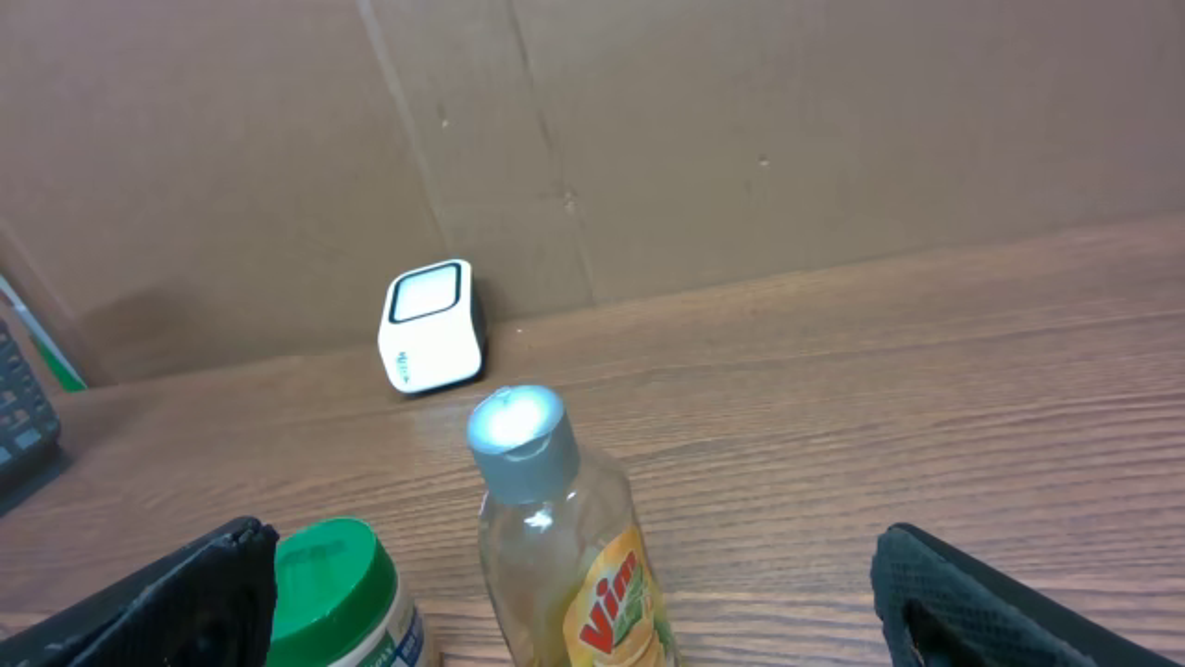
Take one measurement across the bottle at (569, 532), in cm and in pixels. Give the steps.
Physical size ≈ 5.2 cm
Endpoints: (483, 558), (634, 514)
Size in the image = √((634 - 483)² + (558 - 514)²) = 157 px
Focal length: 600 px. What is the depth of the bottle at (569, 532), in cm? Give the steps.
Distance from the camera = focal length · physical size / size in the image = 600 · 5.2 / 157 = 19.9 cm
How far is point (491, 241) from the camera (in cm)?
64.5
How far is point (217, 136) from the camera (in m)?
0.653
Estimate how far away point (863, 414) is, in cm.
38.4
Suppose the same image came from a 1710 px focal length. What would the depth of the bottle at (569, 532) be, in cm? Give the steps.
Distance from the camera = focal length · physical size / size in the image = 1710 · 5.2 / 157 = 56.6 cm
